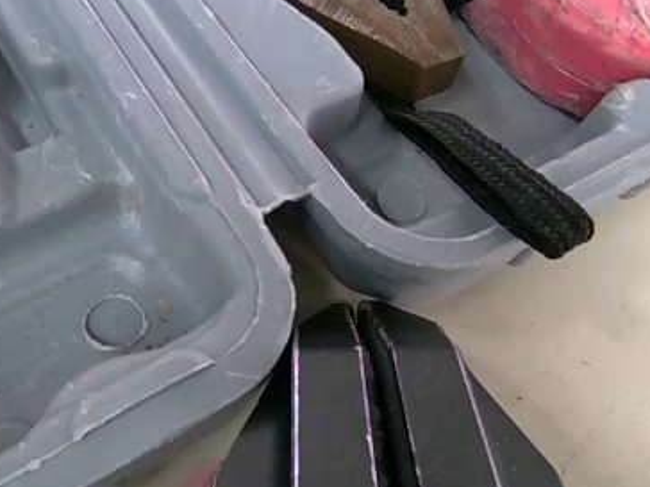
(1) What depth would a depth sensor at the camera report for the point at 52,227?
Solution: roughly 9.5 cm
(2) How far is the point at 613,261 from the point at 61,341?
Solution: roughly 9.2 cm
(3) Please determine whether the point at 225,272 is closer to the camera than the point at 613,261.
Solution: yes
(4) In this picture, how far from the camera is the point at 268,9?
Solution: roughly 11.3 cm
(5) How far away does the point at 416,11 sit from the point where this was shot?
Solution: roughly 11.7 cm
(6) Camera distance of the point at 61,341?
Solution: roughly 9.0 cm
